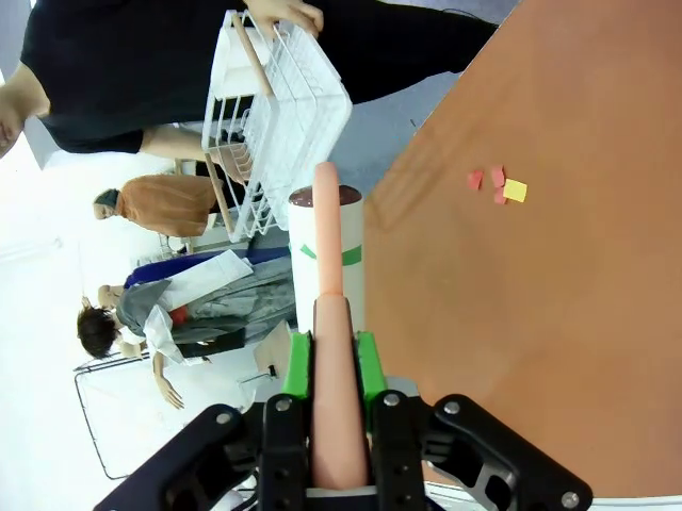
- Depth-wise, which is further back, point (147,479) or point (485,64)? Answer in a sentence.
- Looking at point (147,479) and point (485,64), the one further back is point (485,64).
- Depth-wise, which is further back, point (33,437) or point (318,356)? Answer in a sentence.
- Looking at point (33,437) and point (318,356), the one further back is point (33,437).
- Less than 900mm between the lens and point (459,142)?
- Yes.
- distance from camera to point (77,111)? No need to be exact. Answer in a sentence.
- The camera is separated from point (77,111) by 496mm.
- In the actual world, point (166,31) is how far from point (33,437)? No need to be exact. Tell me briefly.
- Straight-line distance, point (166,31) to point (33,437): 3744mm.
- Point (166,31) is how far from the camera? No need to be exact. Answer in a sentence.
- The depth at point (166,31) is 479mm.
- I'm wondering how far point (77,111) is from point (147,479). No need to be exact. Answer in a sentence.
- The distance separating point (147,479) and point (77,111) is roughly 648mm.
